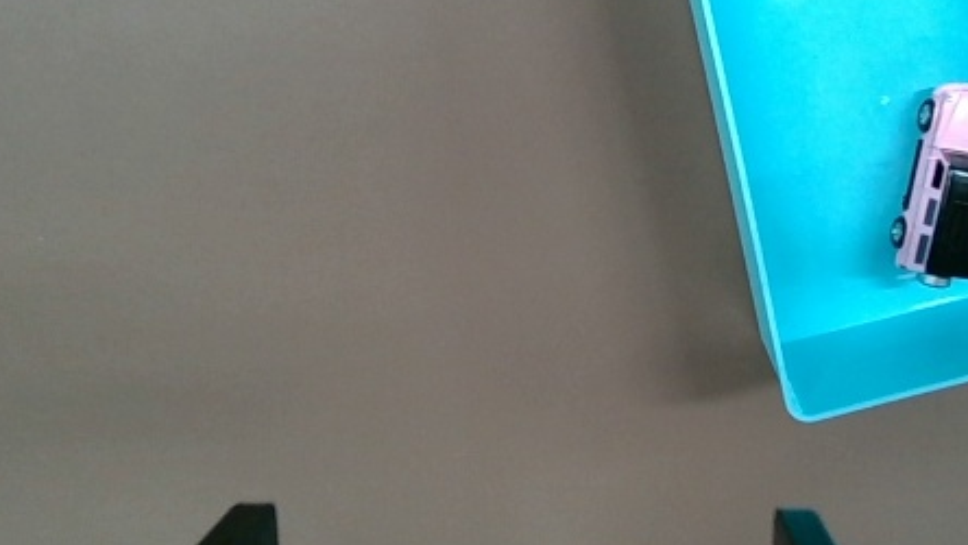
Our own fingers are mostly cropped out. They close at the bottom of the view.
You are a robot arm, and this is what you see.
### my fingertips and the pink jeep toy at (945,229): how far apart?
It's 44.0cm.

